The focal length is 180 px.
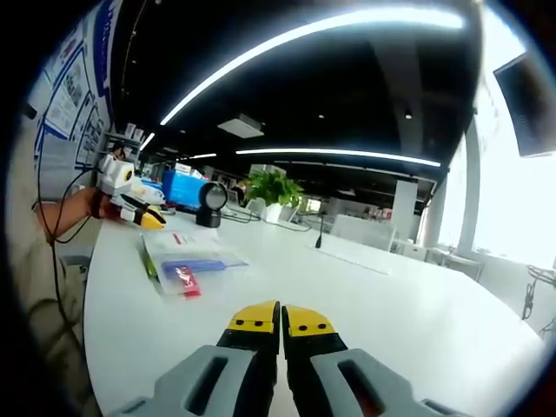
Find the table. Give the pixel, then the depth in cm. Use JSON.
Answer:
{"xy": [391, 295], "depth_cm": 27.6}

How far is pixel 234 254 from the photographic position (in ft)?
0.99

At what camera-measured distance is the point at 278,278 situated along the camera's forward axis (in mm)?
280

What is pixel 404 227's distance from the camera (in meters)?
4.32

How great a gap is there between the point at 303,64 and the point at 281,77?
49.2 cm

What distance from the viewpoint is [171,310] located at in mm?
126

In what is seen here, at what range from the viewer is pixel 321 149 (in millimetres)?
4101

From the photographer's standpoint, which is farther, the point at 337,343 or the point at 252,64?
the point at 252,64

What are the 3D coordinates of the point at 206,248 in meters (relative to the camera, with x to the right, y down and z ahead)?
(-0.134, 0.056, 0.276)

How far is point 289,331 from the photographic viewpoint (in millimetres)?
74

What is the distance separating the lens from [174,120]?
4097 millimetres

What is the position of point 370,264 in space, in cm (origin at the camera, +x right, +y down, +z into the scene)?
(25.7, 15.7, 52.2)

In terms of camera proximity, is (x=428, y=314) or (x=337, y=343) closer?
(x=337, y=343)

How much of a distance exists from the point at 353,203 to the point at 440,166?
104.42 inches

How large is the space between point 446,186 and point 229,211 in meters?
4.46

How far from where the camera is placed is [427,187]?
4.04 meters

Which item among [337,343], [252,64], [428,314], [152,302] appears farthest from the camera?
[252,64]

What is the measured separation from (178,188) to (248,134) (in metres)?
4.07

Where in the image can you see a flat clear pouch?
(187, 258)
